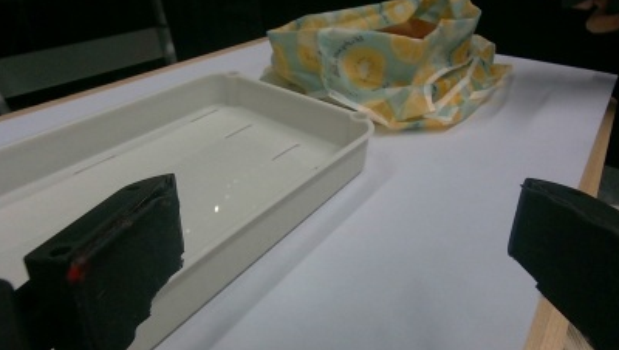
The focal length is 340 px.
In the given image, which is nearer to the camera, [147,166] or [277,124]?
[147,166]

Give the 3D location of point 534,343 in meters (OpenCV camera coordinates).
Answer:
(0.113, 0.084, 0.165)

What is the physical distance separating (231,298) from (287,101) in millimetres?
195

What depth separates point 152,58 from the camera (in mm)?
1794

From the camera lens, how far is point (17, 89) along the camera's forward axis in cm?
143.3

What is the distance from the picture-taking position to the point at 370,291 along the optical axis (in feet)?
0.626

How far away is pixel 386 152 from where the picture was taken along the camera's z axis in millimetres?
305

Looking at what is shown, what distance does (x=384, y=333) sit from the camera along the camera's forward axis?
171 mm

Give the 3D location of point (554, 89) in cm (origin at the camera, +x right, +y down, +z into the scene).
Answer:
(31.4, -11.0, 42.2)

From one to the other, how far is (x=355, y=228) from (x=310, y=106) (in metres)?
0.128

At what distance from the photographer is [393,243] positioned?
0.720 feet

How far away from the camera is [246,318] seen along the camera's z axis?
179mm

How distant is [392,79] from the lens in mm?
341

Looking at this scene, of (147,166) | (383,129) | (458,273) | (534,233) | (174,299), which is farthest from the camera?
(383,129)

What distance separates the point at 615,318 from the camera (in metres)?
0.062

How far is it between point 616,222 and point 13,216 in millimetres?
329

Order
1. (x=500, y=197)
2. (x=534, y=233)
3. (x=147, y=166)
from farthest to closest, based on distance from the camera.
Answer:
1. (x=147, y=166)
2. (x=500, y=197)
3. (x=534, y=233)

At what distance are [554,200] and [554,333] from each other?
141 mm

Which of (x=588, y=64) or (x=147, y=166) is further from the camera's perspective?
(x=588, y=64)

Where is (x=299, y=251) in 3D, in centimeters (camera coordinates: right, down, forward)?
(-0.6, 4.9, 21.5)

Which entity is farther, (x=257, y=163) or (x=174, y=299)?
(x=257, y=163)

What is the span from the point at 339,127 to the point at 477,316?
177mm

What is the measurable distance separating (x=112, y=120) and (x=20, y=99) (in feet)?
5.416
